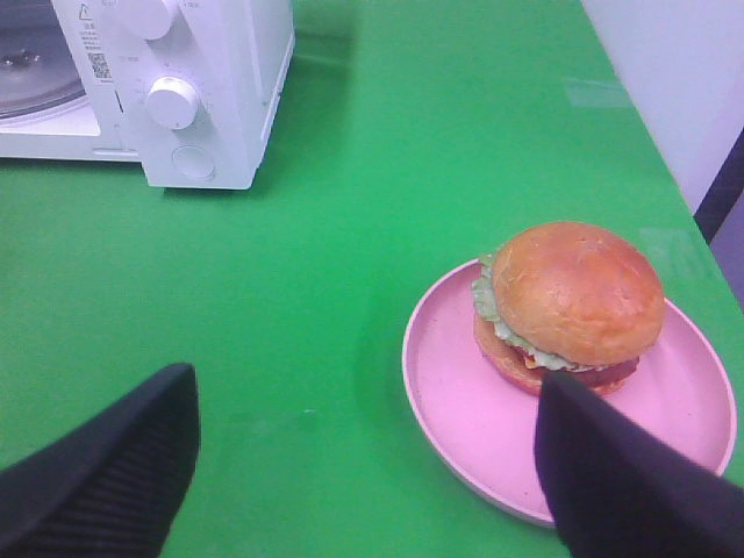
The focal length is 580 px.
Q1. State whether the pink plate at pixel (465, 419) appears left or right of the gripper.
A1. right

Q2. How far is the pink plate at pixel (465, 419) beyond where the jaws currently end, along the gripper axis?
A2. about 8.2 inches

